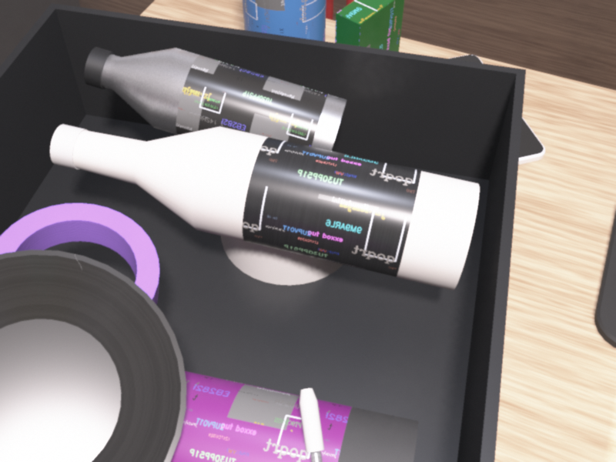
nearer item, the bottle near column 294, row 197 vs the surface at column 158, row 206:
the bottle near column 294, row 197
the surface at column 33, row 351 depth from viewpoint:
42.6 centimetres
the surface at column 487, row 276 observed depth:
52.1 centimetres
